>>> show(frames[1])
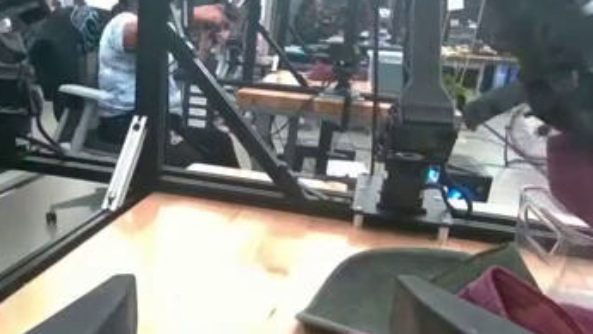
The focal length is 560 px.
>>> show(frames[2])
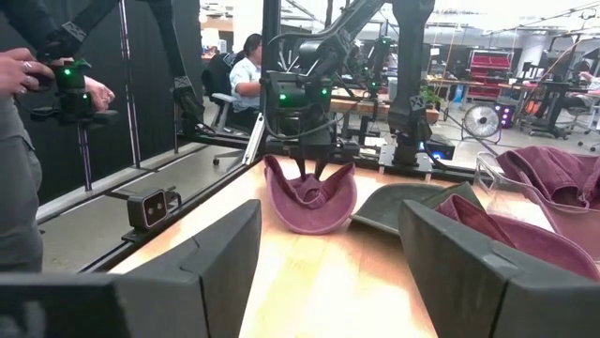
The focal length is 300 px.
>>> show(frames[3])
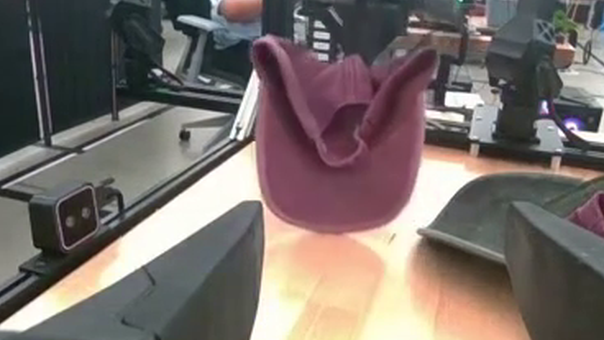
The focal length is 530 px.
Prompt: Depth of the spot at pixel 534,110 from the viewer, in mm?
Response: 711mm

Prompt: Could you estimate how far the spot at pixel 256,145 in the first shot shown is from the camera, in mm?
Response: 775mm

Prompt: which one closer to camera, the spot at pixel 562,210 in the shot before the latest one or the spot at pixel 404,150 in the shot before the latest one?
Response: The spot at pixel 562,210 in the shot before the latest one

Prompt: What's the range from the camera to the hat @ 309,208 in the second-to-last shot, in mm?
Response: 506mm

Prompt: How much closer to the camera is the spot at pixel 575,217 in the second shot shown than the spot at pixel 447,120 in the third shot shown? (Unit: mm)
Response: 344mm

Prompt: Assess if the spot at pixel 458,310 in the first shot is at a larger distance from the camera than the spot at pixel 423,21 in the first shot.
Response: No

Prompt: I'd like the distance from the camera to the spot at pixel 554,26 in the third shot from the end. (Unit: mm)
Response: 511mm

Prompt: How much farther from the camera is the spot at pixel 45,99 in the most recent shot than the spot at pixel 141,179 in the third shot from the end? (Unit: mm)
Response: 1871mm

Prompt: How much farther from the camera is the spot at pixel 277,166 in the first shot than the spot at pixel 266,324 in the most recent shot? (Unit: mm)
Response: 394mm

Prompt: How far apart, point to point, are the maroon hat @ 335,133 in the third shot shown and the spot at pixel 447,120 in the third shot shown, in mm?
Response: 461mm

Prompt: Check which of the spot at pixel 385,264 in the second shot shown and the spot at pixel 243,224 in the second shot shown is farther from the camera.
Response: The spot at pixel 385,264 in the second shot shown

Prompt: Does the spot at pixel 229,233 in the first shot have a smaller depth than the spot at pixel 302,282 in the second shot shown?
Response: No

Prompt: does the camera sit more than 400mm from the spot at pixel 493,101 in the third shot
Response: Yes

